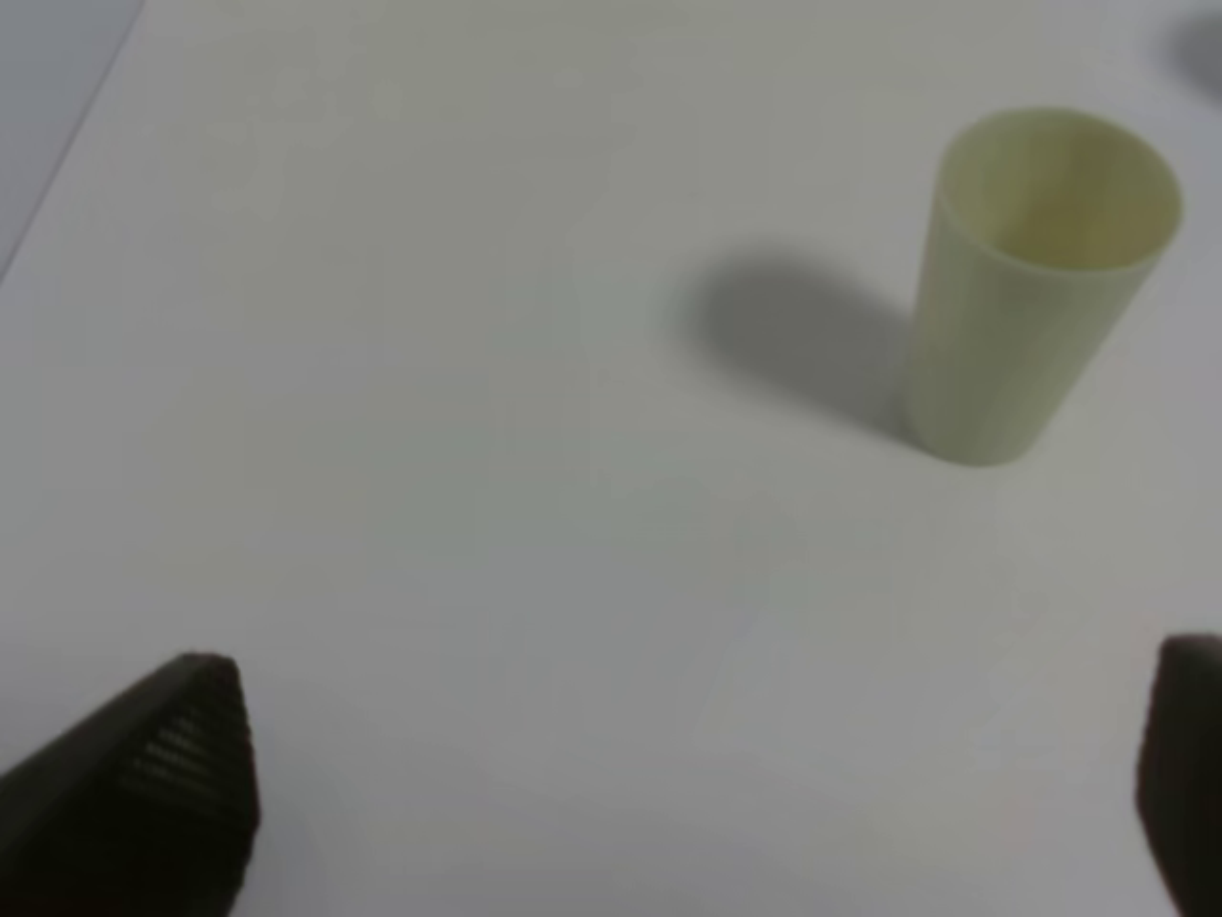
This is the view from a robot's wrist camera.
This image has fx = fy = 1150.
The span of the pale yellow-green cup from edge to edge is 58 mm.
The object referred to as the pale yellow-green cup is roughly 110 mm long.
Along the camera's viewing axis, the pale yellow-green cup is 301 mm out.
